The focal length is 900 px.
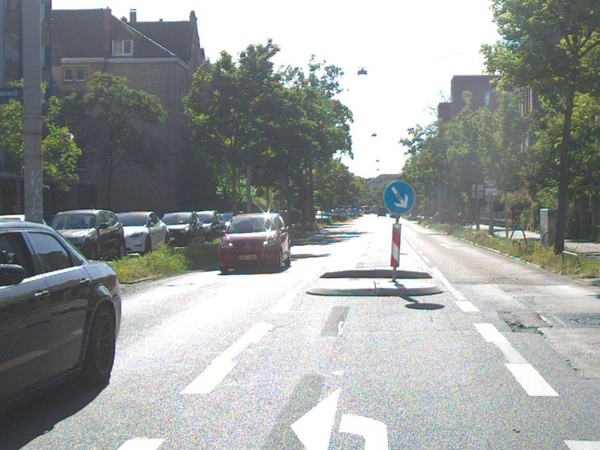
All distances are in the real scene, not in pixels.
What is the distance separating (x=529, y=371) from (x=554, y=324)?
11.4 ft

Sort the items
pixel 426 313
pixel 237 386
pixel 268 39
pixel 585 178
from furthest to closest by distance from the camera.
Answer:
pixel 585 178
pixel 268 39
pixel 426 313
pixel 237 386

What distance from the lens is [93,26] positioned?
76.8 m

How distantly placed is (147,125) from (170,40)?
9210 millimetres

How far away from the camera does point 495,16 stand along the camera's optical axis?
25.8 m

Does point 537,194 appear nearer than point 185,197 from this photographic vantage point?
Yes

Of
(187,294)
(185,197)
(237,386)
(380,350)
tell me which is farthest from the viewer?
(185,197)

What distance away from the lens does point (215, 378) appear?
804cm

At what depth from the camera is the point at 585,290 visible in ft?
54.0

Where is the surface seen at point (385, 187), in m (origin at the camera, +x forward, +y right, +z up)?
(16.36, 1.56, 0.65)

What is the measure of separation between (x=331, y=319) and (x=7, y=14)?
5050cm

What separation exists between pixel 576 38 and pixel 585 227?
18.1 meters

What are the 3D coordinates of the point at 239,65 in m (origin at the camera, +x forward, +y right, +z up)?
(37.87, -2.54, 6.40)

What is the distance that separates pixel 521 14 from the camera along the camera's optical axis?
23.4 metres

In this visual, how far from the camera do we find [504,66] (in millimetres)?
23230

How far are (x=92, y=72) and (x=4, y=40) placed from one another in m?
16.2

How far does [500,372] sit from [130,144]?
55076 mm

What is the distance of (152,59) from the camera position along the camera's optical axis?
72921mm

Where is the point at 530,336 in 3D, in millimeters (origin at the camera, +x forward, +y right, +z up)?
(10326, 2664, -1229)

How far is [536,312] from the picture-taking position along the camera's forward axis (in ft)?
40.9

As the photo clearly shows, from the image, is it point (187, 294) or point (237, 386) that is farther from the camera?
point (187, 294)

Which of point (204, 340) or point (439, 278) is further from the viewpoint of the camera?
point (439, 278)

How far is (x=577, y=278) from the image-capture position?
776 inches
